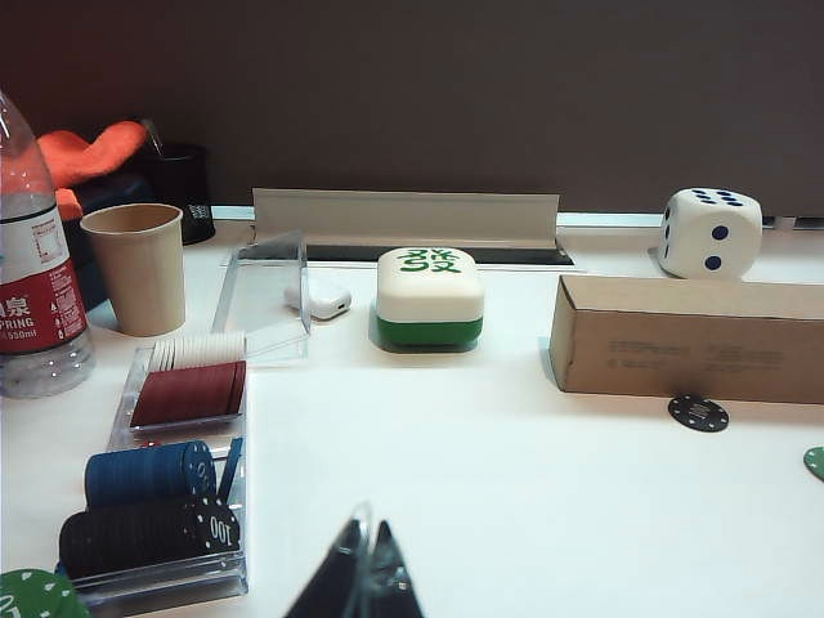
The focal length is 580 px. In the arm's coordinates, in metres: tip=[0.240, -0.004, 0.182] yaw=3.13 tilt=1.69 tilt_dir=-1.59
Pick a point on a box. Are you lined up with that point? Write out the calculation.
Box: pixel (690, 337)
Going straight down, the gripper lands: below the picture
Error right in the picture ≈ 0.191 m
Error up in the picture ≈ 0.295 m
Picture right, in the arm's axes = (cos(yaw), sin(yaw)) = (cos(3.13), sin(3.13)) = (-1.000, 0.012)
Picture up, in the arm's axes = (-sin(yaw), cos(yaw)) = (-0.012, -1.000)
Move = error right × picture right + error up × picture up = 0.191 × (-1.000, 0.012) + 0.295 × (-0.012, -1.000) = (-0.195, -0.293) m
Target = tip + move = (0.240, -0.004) + (-0.195, -0.293) = (0.045, -0.297) m
Distance to move = √((-0.195)² + (-0.293)²) = 0.352 m
Lined up (within 0.02 m)? 0.352 ≥ 0.02, so no
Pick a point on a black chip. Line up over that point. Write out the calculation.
Black chip: pixel (698, 415)
Going straight down, the gripper lands: below the picture
Error right in the picture ≈ 0.195 m
Error up in the picture ≈ 0.273 m
Picture right, in the arm's axes = (cos(yaw), sin(yaw)) = (cos(3.13), sin(3.13)) = (-1.000, 0.012)
Picture up, in the arm's axes = (-sin(yaw), cos(yaw)) = (-0.012, -1.000)
Move = error right × picture right + error up × picture up = 0.195 × (-1.000, 0.012) + 0.273 × (-0.012, -1.000) = (-0.198, -0.271) m
Target = tip + move = (0.240, -0.004) + (-0.198, -0.271) = (0.042, -0.275) m
Distance to move = √((-0.198)² + (-0.271)²) = 0.336 m
Already lined up (within 0.02 m)? 0.336 ≥ 0.02, so no
